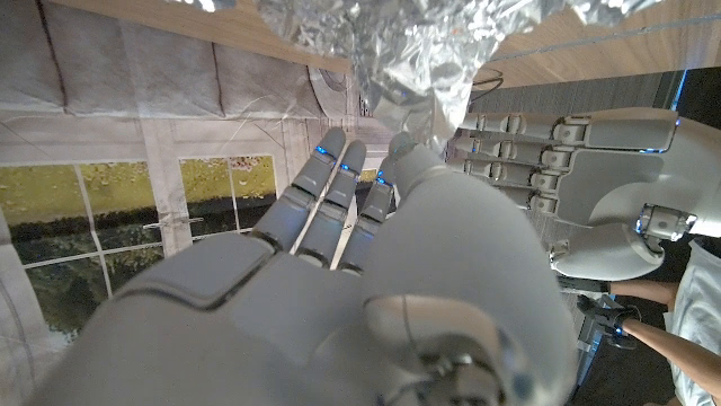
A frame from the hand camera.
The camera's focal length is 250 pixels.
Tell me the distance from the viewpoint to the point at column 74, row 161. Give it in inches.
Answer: It's about 13.6 inches away.
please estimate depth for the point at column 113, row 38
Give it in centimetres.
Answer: It's roughly 34.2 centimetres from the lens.
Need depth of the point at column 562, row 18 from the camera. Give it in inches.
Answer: Estimated at 10.6 inches.
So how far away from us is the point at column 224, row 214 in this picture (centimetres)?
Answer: I'd say 45.0 centimetres.
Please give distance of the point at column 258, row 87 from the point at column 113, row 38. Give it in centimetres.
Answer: About 18.8 centimetres.
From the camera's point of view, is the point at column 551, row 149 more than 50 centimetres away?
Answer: No.
